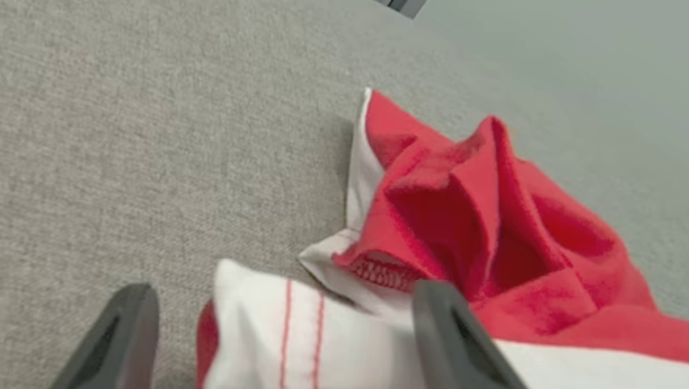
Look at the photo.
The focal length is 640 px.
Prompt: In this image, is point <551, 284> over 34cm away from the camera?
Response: nope

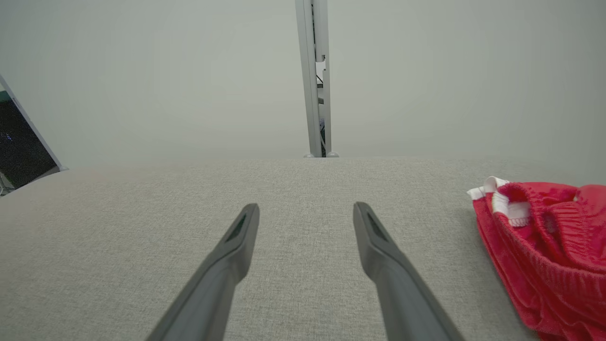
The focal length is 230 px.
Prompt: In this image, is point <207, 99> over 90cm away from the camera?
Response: nope

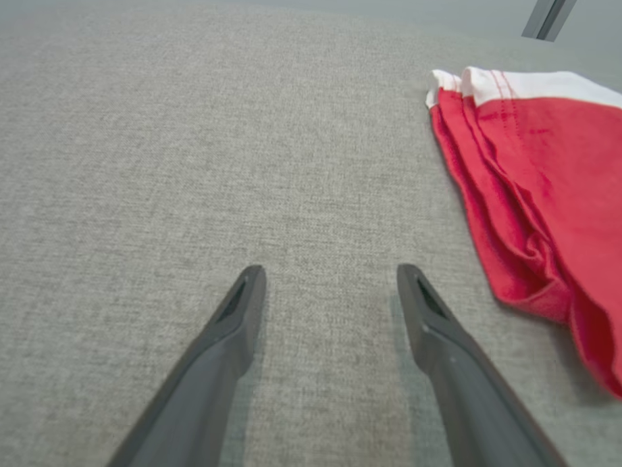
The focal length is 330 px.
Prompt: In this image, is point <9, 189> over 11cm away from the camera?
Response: yep

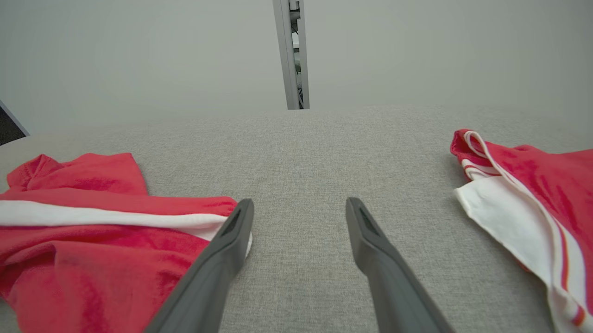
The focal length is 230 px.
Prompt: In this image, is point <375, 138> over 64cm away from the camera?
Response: nope

